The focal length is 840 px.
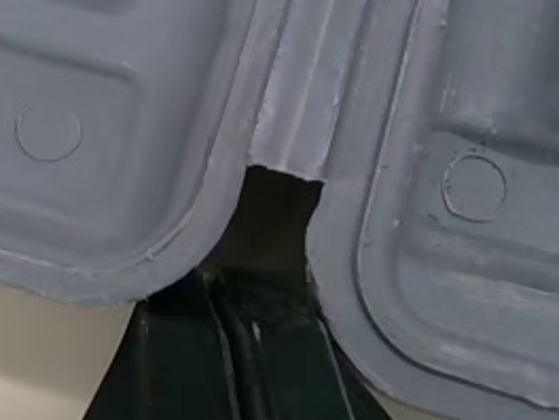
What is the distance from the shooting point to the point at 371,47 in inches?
3.49

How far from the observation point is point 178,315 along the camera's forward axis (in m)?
0.082

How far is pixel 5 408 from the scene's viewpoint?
9.2 cm

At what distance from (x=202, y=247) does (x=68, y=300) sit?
1.4 centimetres

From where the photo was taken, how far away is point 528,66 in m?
0.102

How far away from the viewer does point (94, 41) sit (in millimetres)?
95

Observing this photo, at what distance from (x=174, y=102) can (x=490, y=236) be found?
38 mm

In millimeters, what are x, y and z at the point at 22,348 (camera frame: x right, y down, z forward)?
(-30, 16, 93)

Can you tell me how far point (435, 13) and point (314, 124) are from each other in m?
0.019

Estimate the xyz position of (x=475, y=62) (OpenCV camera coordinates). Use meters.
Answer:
(0.022, -0.017, 0.101)

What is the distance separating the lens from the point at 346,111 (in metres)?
0.086

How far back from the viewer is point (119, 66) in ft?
0.313

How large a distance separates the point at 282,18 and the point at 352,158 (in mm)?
16

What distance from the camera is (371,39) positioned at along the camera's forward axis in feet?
0.292

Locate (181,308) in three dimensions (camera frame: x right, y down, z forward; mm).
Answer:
(-10, 10, 83)

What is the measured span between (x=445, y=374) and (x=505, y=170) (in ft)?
0.091

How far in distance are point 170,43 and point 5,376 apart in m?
0.043

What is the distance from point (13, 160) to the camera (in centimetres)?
9.1
